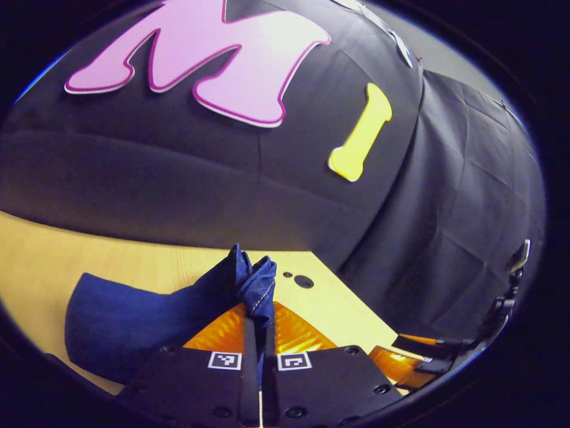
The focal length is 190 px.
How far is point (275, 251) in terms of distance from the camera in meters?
0.461

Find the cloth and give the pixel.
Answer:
[120,321]

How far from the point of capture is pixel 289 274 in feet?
1.317

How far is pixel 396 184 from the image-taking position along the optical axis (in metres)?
0.563

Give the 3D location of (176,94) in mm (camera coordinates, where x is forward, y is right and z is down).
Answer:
(184, -145, -195)

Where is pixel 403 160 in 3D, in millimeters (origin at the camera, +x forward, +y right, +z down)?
(511, 391, -194)

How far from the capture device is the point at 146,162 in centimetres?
22.3

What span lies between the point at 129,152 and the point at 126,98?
100 millimetres

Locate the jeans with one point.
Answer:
(253, 276)

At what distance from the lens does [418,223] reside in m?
0.573

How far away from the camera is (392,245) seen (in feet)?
2.039

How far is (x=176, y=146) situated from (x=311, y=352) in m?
0.307

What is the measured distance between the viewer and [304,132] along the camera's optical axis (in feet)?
1.034

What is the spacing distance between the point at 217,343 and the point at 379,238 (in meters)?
0.678

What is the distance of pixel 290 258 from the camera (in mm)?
469

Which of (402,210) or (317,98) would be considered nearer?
(317,98)

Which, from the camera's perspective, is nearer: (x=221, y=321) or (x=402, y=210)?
(x=221, y=321)

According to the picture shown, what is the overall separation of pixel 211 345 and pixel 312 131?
363mm
